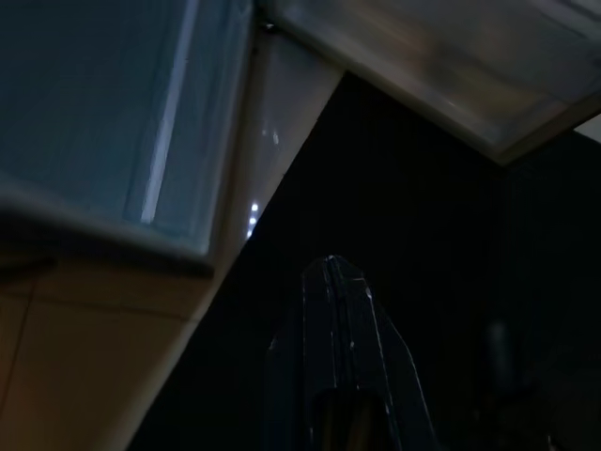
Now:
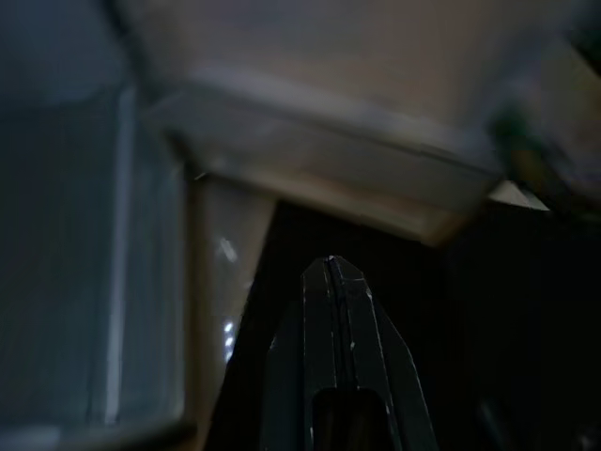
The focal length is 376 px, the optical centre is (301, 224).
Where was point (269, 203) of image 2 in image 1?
[334, 72]
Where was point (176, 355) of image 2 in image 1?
[211, 198]
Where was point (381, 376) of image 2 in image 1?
on the gripper
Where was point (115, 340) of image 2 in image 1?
[161, 152]
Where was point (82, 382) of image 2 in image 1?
[123, 184]
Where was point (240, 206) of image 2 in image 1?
[304, 69]
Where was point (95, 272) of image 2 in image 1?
[149, 80]
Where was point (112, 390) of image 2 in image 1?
[150, 198]
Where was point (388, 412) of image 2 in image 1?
on the gripper
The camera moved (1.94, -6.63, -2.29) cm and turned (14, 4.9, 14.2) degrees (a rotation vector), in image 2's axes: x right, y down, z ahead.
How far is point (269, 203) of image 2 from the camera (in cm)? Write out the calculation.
In image 1: (334, 72)
Lens distortion: small
With the camera's turn undone = (334, 72) rotated by (-14, -4.9, -14.2) degrees = (276, 171)
Parallax in y = 171 − 203 = -32 px
Pixels from centre = 171 − 224 = -53 px
Depth = (focal length × move down − pixels from centre × move ahead) / parallax = (376 × (-6.63) − (-53) × (-2.29)) / (-32) = (-2492.88 − 121.37) / (-32) = -2614.25 / (-32) = 81.7 cm
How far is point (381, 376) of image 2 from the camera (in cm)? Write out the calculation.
In image 1: it moves with the camera, so can't triangulate
Depth ≈ 6.8 cm
